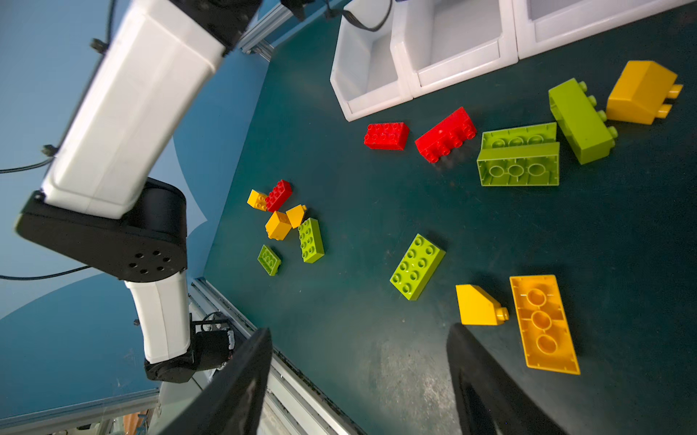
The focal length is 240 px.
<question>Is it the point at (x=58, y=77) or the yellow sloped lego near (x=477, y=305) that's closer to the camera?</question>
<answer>yellow sloped lego near (x=477, y=305)</answer>
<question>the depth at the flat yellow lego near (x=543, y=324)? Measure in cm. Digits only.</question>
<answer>19.4</answer>
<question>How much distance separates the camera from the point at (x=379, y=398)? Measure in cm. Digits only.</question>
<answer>28.2</answer>
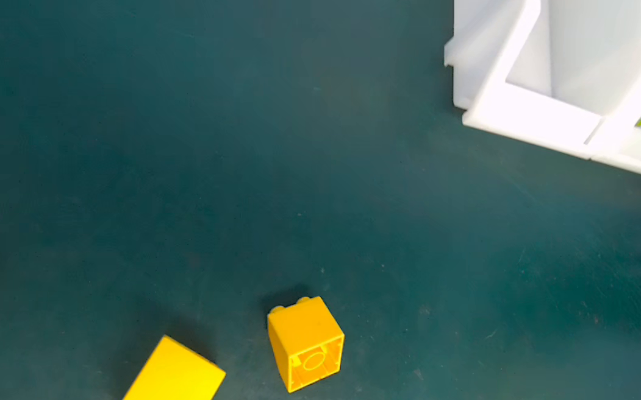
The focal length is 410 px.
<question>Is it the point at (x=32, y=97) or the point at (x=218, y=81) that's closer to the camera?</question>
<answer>point at (x=32, y=97)</answer>
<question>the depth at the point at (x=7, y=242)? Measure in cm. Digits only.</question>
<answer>19.2</answer>
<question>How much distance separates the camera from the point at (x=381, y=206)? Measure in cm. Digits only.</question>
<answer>26.1</answer>
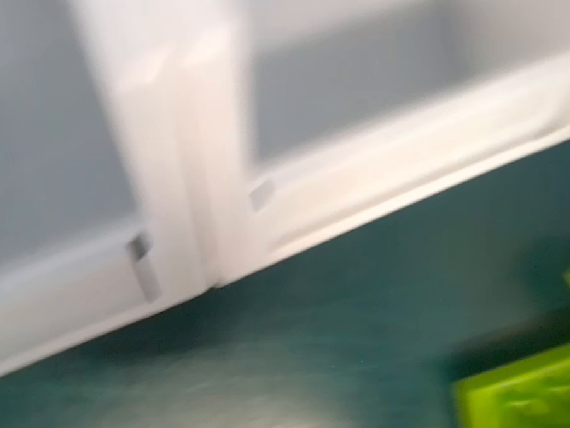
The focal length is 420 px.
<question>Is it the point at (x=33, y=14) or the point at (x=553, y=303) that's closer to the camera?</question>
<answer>point at (x=33, y=14)</answer>
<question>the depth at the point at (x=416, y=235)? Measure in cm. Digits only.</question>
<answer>15.9</answer>
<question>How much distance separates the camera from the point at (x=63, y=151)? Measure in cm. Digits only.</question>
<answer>12.1</answer>
